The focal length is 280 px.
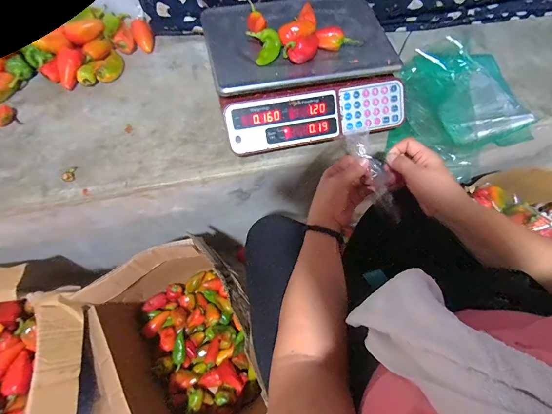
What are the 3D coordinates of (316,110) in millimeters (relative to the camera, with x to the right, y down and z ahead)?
(76, -180, 530)

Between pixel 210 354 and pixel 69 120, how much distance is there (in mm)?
654

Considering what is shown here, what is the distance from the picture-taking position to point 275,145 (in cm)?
52.7

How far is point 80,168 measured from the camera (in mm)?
525

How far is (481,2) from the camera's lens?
2.405 ft

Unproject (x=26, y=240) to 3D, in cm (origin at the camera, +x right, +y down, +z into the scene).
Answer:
(-52.5, 7.0, 59.6)

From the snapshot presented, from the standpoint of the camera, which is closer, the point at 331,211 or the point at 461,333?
the point at 461,333

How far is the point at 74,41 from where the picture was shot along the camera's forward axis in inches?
23.76

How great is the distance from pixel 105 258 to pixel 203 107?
1.577 ft

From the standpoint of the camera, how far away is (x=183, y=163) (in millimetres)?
540

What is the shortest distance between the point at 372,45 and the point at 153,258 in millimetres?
609

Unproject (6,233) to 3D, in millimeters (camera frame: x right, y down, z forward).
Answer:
(-517, 51, 545)

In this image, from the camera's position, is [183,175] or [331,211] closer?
[331,211]

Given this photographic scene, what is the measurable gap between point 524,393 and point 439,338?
0.04 meters

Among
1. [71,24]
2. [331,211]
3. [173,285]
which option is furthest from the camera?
[173,285]

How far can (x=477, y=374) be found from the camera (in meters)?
0.14

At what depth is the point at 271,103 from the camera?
508 millimetres

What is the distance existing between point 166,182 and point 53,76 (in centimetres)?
35.5

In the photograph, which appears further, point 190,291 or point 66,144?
point 190,291

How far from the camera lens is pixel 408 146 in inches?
15.84

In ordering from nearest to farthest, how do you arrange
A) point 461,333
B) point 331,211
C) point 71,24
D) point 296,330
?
point 461,333, point 296,330, point 331,211, point 71,24

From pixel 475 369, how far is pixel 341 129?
0.46m

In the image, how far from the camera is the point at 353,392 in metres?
0.29
